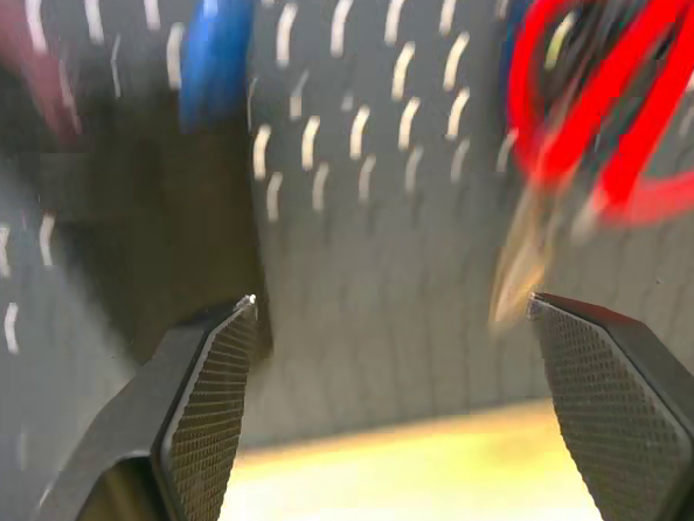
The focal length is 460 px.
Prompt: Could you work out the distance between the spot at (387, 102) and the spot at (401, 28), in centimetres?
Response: Approx. 2.9 cm.

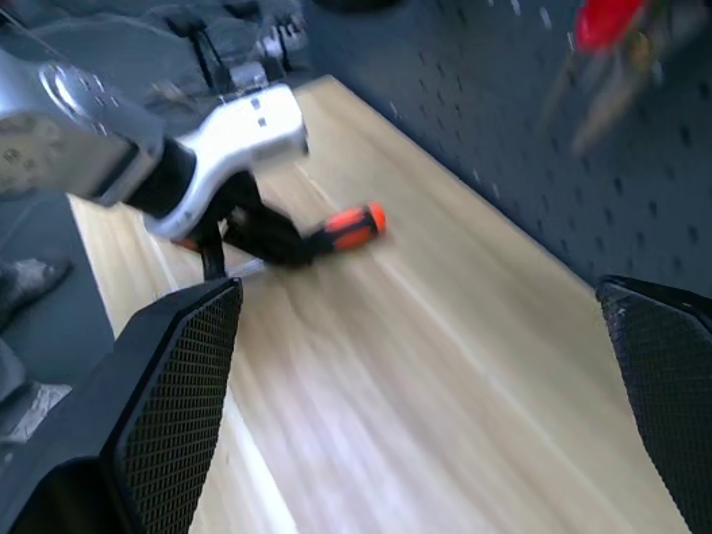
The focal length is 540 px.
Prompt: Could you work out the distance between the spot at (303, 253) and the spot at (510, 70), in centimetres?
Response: Approx. 18.6 cm.

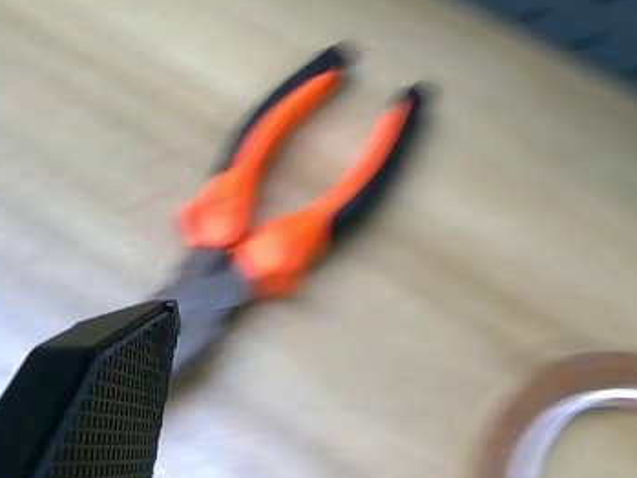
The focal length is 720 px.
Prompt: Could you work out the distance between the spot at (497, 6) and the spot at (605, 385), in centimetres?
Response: Approx. 15.7 cm.

